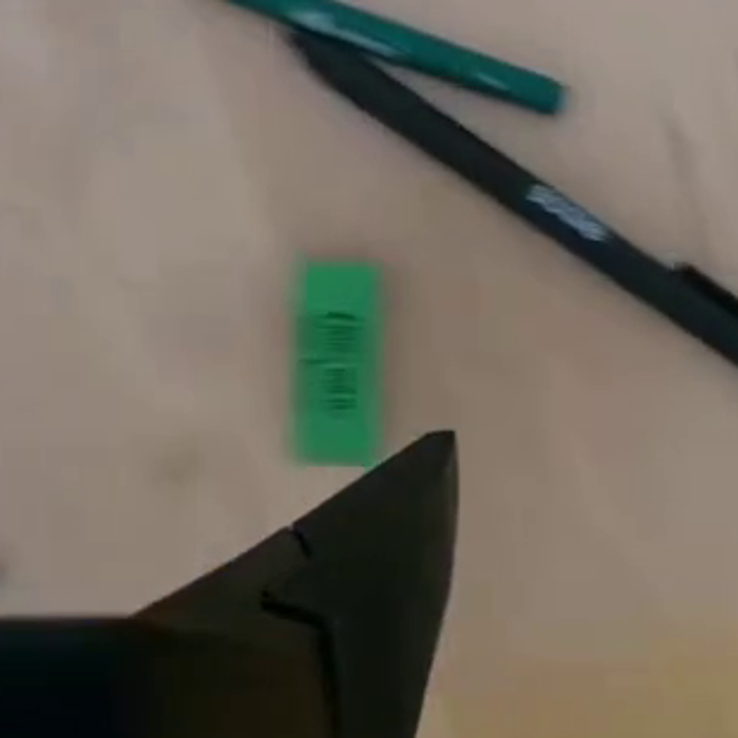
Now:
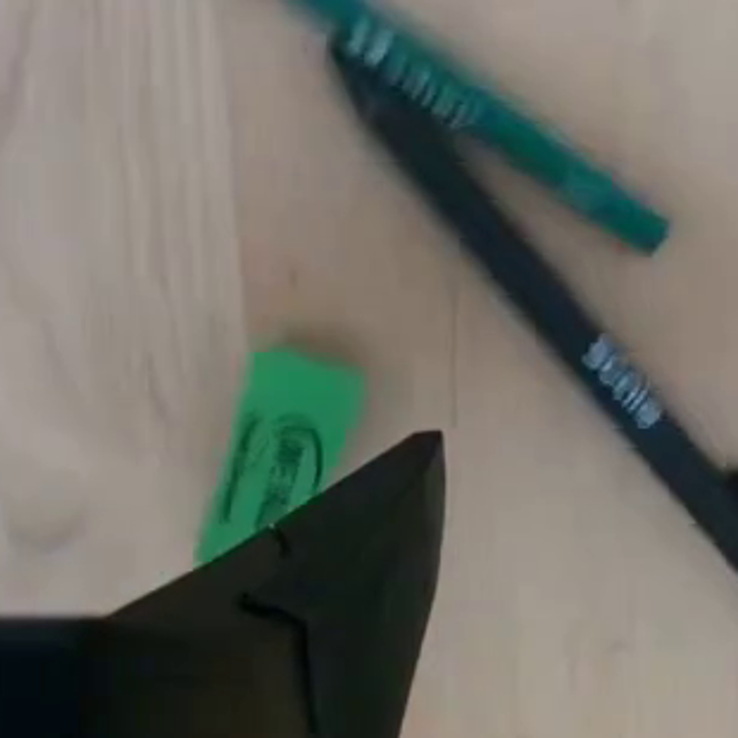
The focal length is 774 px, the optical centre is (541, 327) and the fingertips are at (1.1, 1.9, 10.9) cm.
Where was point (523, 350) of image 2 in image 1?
[484, 211]
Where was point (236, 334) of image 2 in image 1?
[277, 264]
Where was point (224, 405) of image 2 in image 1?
[280, 315]
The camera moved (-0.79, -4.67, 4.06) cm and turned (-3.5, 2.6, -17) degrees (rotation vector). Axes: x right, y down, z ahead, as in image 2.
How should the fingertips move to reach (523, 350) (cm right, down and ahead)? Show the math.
In image 1: (484, 211)
Lens distortion: small
Corrected for the turn = (484, 211) rotated by (3.5, -2.6, 17) degrees = (492, 145)
Disparity in y = 145 − 350 = -205 px
Pixels from centre = 145 − 327 = -182 px
Depth = (focal length × move down − pixels from centre × move ahead) ÷ disparity = (774 × (-4.67) − (-182) × 4.06) ÷ (-205) = (-3614.58 − (-738.92)) ÷ (-205) = -2875.66 ÷ (-205) = 14.0 cm
Right of the camera = (x − centre x) × depth ÷ focal length = (523 − 541) × 14.0 ÷ 774 = -0.3 cm
Down from the camera = (y − centre y) × depth ÷ focal length = (350 − 327) × 14.0 ÷ 774 = 0.4 cm
From the fingertips = (right, down, depth) − fingertips = (-0.3, 0.4, 14.0) − (1.1, 1.9, 10.9) = (-1.4, -1.5, 3.1) cm
Between the fingers? no
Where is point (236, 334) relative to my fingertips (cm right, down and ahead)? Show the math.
In image 1: (277, 264)
Lens distortion: small
Corrected for the turn = (277, 264) rotated by (3.5, -2.6, 17) degrees = (273, 133)
Disparity in y = 133 − 334 = -201 px
Pixels from centre = 133 − 327 = -194 px
Depth = (focal length × move down − pixels from centre × move ahead) ÷ disparity = (774 × (-4.67) − (-194) × 4.06) ÷ (-201) = (-3614.58 − (-787.64)) ÷ (-201) = -2826.94 ÷ (-201) = 14.1 cm
Right of the camera = (x − centre x) × depth ÷ focal length = (236 − 541) × 14.1 ÷ 774 = -5.6 cm
Down from the camera = (y − centre y) × depth ÷ focal length = (334 − 327) × 14.1 ÷ 774 = 0.1 cm
From the fingertips = (right, down, depth) − fingertips = (-5.6, 0.1, 14.1) − (1.1, 1.9, 10.9) = (-6.7, -1.8, 3.2) cm
Between the fingers? no
